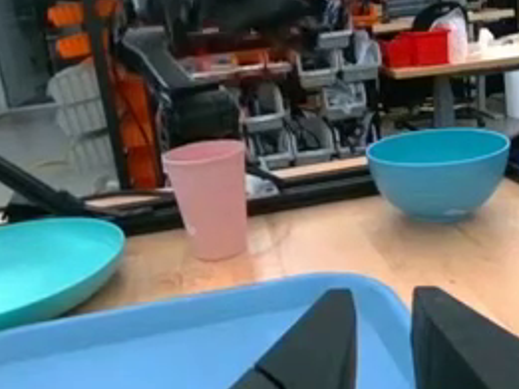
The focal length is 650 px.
What gripper opening do I need for the pink cup at <223, 239>? 68 millimetres.
Estimate the physical length of the pink cup at <223, 239> from the picture. 130 millimetres.
